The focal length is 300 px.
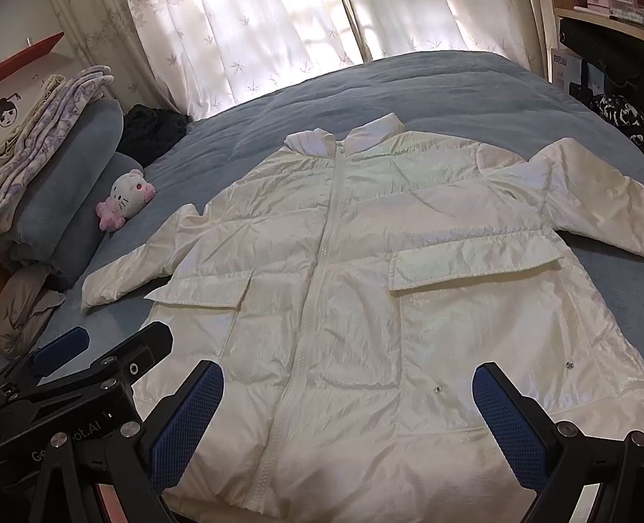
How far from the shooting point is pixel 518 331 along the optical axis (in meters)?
0.23

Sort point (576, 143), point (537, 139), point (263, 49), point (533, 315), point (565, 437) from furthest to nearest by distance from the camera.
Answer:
point (263, 49) → point (537, 139) → point (576, 143) → point (533, 315) → point (565, 437)

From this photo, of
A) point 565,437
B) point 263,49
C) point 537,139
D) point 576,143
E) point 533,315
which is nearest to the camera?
point 565,437

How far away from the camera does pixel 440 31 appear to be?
1.14 metres

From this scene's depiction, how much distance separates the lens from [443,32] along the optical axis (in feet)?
3.74

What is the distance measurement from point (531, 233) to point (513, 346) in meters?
0.15

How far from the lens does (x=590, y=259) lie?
0.834 feet

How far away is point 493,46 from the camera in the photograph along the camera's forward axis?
110.5cm

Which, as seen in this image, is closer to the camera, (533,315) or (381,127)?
(533,315)

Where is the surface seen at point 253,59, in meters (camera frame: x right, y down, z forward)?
(-0.376, -1.064, 1.283)

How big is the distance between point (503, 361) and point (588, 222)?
0.23 m

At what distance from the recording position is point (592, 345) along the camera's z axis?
7.10 inches

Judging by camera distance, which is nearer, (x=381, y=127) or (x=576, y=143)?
(x=576, y=143)

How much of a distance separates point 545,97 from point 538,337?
34.35 inches

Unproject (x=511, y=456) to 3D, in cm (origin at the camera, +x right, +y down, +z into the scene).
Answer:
(6.2, 6.4, 6.8)

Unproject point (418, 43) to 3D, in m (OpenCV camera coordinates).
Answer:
(0.477, -1.156, 1.196)

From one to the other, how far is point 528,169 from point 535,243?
0.16m

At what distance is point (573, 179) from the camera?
1.012ft

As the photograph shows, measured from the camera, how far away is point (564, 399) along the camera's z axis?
6.53 inches

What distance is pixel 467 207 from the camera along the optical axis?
35.4 centimetres

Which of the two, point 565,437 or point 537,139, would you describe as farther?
point 537,139

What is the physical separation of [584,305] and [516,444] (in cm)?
24.5

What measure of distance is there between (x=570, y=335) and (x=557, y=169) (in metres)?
0.27
